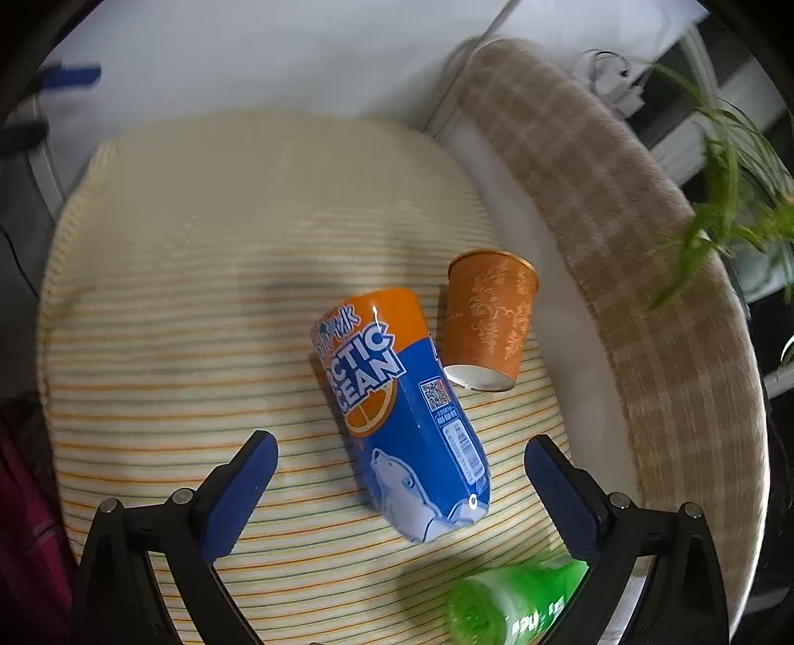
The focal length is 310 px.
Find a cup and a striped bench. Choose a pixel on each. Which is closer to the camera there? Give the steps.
Cup: pixel (489, 319), depth ≈ 17.8 cm
Striped bench: pixel (198, 307), depth ≈ 15.3 cm
Depths: 15.3 < 17.8
Closer: striped bench
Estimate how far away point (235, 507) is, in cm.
6.9
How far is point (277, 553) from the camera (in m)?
0.13
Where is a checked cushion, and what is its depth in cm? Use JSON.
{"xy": [620, 247], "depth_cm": 19.9}
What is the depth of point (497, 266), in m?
0.18
